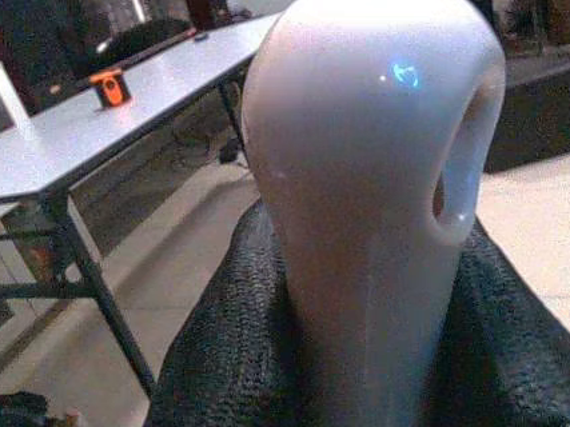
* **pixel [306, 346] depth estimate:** 7 cm.
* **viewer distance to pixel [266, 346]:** 6 cm.
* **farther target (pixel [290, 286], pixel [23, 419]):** Pixel [23, 419].
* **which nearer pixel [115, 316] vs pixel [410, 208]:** Pixel [410, 208].
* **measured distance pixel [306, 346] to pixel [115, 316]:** 95 cm.
